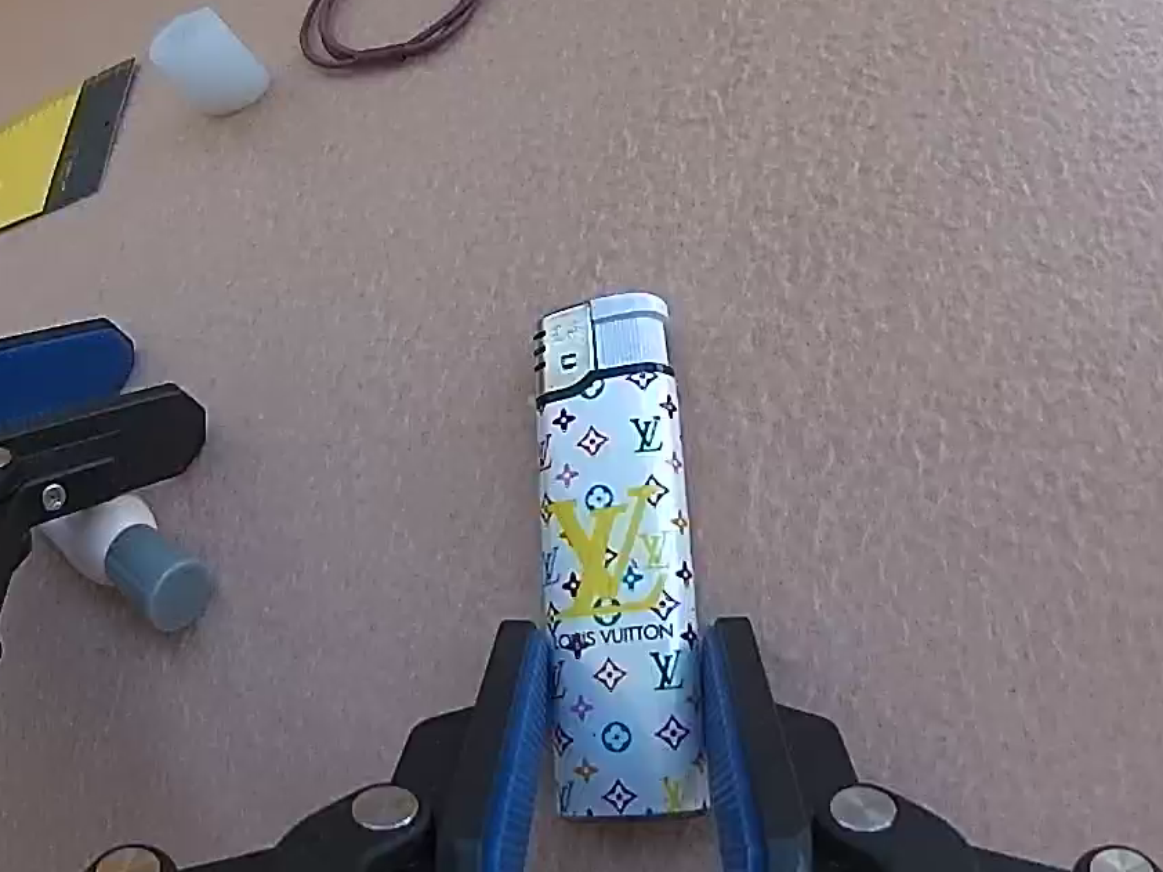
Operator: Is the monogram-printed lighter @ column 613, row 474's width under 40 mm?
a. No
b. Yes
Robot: b. Yes
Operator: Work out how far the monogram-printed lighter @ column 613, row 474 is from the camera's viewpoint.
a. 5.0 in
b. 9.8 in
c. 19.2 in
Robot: a. 5.0 in
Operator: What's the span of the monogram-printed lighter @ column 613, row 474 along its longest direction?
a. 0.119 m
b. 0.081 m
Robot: b. 0.081 m
